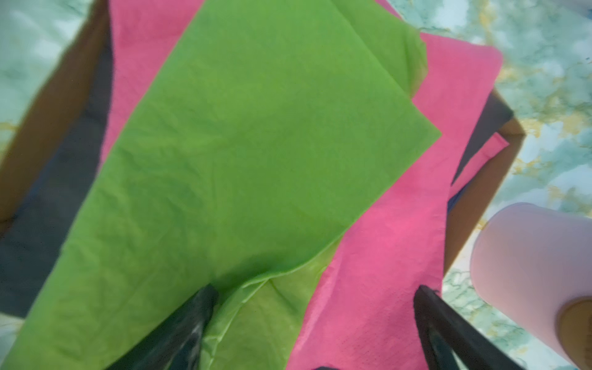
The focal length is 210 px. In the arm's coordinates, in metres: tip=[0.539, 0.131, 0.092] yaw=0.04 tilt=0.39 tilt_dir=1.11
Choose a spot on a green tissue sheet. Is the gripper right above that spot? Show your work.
Green tissue sheet: at (276, 127)
Spot straight below the gripper: (305, 278)
Error right in the picture ≈ -0.012 m
Error up in the picture ≈ 0.072 m
Picture right, in the arm's axes = (cos(yaw), sin(yaw)) = (cos(0.04), sin(0.04)) = (0.999, 0.040)
Picture up, in the arm's axes = (-sin(yaw), cos(yaw)) = (-0.040, 0.999)
Move = error right × picture right + error up × picture up = -0.012 × (0.999, 0.040) + 0.072 × (-0.040, 0.999) = (-0.015, 0.071) m
Target = tip + move = (0.539, 0.131) + (-0.015, 0.071) = (0.524, 0.202) m
Length of the move = √((-0.015)² + 0.071²) = 0.073 m
Lined up (within 0.02 m)? 0.073 ≥ 0.02, so no
